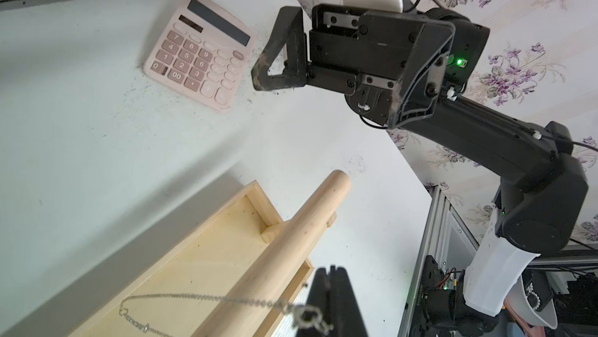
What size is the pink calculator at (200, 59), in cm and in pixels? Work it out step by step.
Physical size: about 14.8 cm
Edge pixels: (182, 93), (228, 12)
Size in pixels = sqrt((228 - 182)^2 + (93 - 12)^2) = 93 px
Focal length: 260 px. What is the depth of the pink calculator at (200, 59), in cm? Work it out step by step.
Distance = focal length * physical size / size in pixels = 260 * 14.8 / 93 = 41.4 cm
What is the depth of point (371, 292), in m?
0.486
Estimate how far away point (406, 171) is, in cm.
70.8
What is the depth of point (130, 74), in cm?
34.0
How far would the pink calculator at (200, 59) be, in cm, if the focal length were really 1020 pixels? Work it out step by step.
Distance = focal length * physical size / size in pixels = 1020 * 14.8 / 93 = 162.3 cm
